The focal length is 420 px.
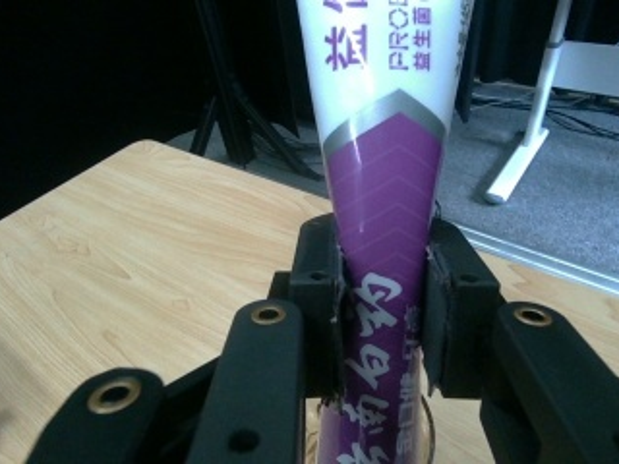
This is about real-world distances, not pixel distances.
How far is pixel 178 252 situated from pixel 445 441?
0.311m

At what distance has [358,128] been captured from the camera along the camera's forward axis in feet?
0.262

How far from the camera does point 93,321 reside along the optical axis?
1.294 ft

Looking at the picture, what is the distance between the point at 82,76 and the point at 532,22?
1.746m

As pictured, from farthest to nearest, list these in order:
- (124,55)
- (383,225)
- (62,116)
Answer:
(124,55), (62,116), (383,225)

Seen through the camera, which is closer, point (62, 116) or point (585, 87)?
point (62, 116)

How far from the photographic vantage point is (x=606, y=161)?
56.34 inches

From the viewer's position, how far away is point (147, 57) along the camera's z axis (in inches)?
52.84

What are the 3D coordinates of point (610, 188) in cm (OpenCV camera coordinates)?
(99.6, -14.4, 132.6)

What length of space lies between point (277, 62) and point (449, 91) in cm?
152.1

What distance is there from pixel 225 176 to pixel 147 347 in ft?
0.819

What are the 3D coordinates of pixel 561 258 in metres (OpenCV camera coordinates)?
(0.710, 0.074, 1.137)

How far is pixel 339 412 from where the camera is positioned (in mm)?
93

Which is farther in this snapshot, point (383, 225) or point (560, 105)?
point (560, 105)

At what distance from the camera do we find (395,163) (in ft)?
0.263

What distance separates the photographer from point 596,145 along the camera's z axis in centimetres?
150.8

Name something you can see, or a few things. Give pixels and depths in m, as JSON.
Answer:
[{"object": "purple-and-white toothpaste tube", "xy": [380, 145], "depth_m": 0.080}]

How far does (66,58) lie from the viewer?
3.745 feet
